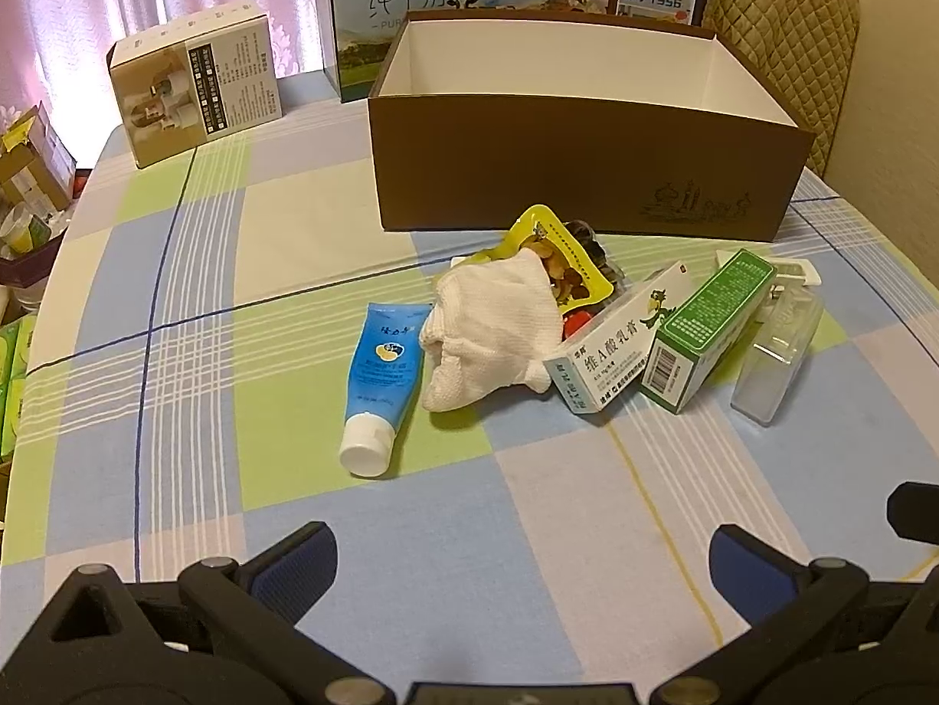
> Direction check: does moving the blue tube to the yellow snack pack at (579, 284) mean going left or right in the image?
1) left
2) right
2)
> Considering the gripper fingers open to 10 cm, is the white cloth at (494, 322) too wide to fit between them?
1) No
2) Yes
1)
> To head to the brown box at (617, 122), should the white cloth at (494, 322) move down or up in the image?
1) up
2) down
1)
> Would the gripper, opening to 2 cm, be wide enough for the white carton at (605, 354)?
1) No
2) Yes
1)
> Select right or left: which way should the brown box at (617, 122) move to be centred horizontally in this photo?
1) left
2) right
1)
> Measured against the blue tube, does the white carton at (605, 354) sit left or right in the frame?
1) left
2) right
2)
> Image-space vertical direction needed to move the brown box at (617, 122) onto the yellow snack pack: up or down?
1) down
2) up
1)
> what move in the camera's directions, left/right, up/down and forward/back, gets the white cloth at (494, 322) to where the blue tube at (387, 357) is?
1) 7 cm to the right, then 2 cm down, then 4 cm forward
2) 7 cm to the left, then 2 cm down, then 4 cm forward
2)
